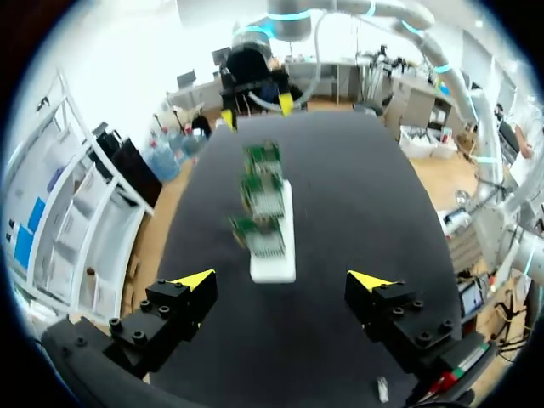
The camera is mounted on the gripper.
Prompt: What is the distance between the camera and the stand @ column 274, row 270? I need it in inches.
Response: 12.2 inches

Prompt: What is the distance between pixel column 224, row 217 and the stand @ column 274, row 270, measured point to point? I need it in inches.
Response: 6.8 inches

Prompt: closer to camera: pixel column 218, row 116 or pixel column 399, row 81?
Response: Pixel column 399, row 81

Prompt: Could you tell me how far apart pixel column 221, row 150 and pixel column 399, row 81 really are? I need it in inches.
Response: 78.0 inches

